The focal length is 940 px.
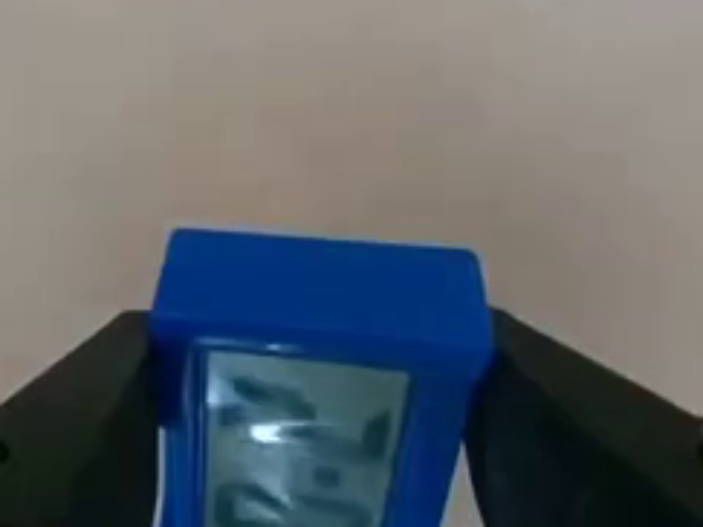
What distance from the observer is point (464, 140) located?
146 mm

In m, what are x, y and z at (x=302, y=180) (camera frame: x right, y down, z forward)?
(-0.008, -0.013, 0.146)

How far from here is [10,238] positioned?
14.6 cm

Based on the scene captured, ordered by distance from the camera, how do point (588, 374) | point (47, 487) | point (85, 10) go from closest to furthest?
point (47, 487) → point (588, 374) → point (85, 10)

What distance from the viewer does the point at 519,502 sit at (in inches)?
3.65

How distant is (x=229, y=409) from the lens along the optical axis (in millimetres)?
98

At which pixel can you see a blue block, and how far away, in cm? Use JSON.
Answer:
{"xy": [319, 458], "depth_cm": 10.3}

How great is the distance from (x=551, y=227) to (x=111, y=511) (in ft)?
0.295

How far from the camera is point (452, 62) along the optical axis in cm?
14.4

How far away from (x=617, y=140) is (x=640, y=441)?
0.078 m

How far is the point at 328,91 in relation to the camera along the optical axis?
14.4 centimetres

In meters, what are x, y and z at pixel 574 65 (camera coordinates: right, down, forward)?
(0.033, -0.030, 0.144)

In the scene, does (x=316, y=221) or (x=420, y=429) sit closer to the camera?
(x=420, y=429)

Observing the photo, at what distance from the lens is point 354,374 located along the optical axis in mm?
97

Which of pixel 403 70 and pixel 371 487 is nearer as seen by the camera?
pixel 371 487

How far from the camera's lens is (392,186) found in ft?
0.480

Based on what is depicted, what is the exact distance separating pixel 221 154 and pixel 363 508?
62 millimetres

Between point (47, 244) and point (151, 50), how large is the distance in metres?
0.035
